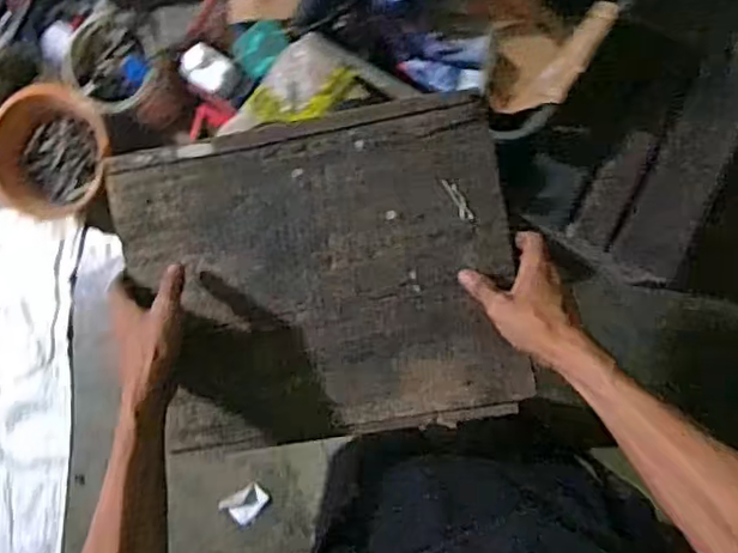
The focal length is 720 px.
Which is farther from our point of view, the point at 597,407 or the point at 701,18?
the point at 701,18

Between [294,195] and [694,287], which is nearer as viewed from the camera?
[294,195]

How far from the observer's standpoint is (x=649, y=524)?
0.565m

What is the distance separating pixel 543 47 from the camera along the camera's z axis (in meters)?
1.204

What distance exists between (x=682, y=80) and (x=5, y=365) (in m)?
1.385

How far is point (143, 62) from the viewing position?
1316 millimetres

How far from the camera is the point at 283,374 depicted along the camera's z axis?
64.9 centimetres

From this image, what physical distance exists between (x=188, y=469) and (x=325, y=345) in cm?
85.4

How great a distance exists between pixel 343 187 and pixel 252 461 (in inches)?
36.06

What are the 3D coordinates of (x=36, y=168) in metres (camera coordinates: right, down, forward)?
(-0.680, -0.222, 1.432)

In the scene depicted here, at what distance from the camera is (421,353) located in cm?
64.4

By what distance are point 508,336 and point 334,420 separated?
177mm

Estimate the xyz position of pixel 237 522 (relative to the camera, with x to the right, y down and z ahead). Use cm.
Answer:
(-25.8, 48.4, 139.7)

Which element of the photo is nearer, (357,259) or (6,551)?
(357,259)

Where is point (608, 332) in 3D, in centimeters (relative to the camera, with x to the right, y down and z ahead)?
(40.7, 9.5, 125.2)

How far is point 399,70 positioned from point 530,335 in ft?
2.438

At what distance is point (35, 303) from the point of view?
4.803 ft

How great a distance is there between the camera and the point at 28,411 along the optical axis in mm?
1454

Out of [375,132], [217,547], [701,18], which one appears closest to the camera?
[375,132]

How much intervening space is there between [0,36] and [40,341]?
63.4 cm

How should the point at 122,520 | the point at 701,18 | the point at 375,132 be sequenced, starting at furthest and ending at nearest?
the point at 701,18 > the point at 375,132 > the point at 122,520

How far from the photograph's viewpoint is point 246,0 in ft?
4.766

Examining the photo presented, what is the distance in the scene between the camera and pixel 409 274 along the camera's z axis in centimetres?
64.6
